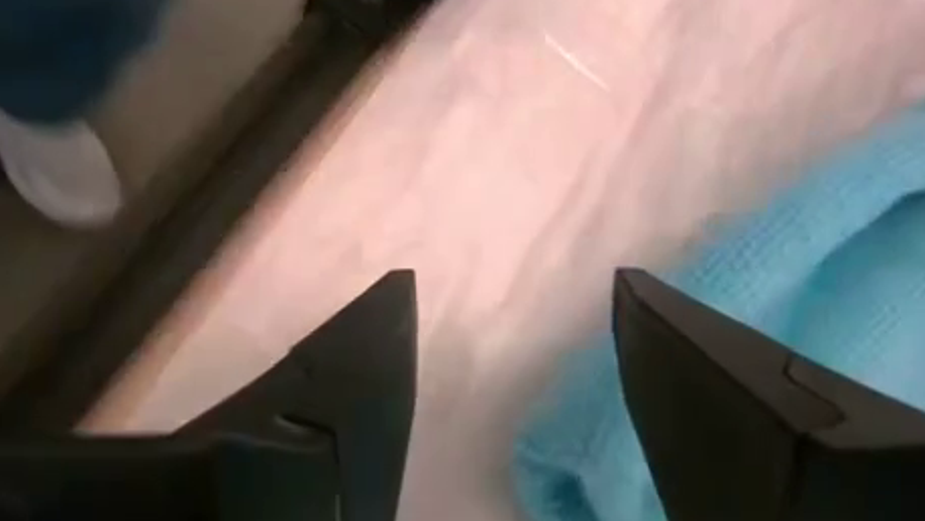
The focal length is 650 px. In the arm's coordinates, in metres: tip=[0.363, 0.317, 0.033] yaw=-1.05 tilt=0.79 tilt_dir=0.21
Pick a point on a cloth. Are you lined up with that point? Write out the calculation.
Cloth: at (907, 269)
Where the gripper would land, going straight down: (454, 326)
Offset right in the picture ≈ 0.134 m
Offset up in the picture ≈ 0.022 m
Picture right, in the arm's axes = (cos(yaw), sin(yaw)) = (cos(-1.05), sin(-1.05)) = (0.498, -0.867)
Picture up, in the arm's axes = (-sin(yaw), cos(yaw)) = (0.867, 0.498)
Move = offset right × picture right + offset up × picture up = 0.134 × (0.498, -0.867) + 0.022 × (0.867, 0.498) = (0.086, -0.105) m
Goal = tip + move = (0.363, 0.317) + (0.086, -0.105) = (0.449, 0.212) m
Length of the move = √(0.086² + (-0.105)²) = 0.136 m
Lined up (within 0.02 m)? 0.136 ≥ 0.02, so no
